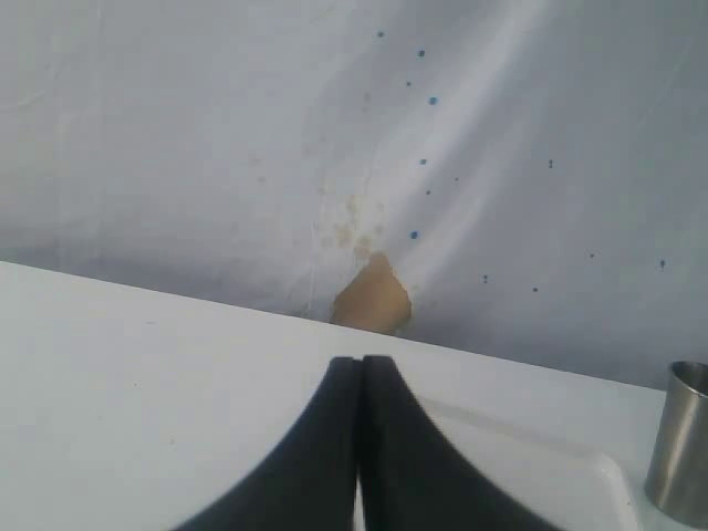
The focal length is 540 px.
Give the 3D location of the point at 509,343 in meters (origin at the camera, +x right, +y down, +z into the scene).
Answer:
(0.241, 0.157, 0.836)

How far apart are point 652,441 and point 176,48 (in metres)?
0.77

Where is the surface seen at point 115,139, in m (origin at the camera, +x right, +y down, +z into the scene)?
(-0.345, -0.147, 0.801)

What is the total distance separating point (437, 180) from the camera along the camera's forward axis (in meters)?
0.78

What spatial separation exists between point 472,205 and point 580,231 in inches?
6.26

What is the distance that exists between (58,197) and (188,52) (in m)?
0.30

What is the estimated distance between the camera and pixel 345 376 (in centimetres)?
10.4

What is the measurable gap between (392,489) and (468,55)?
0.75 meters

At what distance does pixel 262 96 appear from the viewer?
2.524 feet

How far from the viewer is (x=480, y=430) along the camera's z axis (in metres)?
0.57

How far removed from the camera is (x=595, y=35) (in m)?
0.72

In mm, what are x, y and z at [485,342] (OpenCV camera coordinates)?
(204, 156, 838)

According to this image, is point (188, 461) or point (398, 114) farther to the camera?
point (398, 114)

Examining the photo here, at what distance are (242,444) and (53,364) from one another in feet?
0.72

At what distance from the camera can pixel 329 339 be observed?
2.350ft

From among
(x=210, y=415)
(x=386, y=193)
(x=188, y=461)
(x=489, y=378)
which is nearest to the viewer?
(x=188, y=461)

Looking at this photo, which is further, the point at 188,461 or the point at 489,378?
the point at 489,378

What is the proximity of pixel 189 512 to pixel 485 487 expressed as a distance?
396 mm

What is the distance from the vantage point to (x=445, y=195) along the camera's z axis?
0.79 meters

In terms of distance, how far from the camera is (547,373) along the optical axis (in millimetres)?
736

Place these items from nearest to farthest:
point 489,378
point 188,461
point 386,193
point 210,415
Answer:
point 188,461, point 210,415, point 489,378, point 386,193

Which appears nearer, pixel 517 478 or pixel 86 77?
pixel 517 478

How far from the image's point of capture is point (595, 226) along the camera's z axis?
787 mm
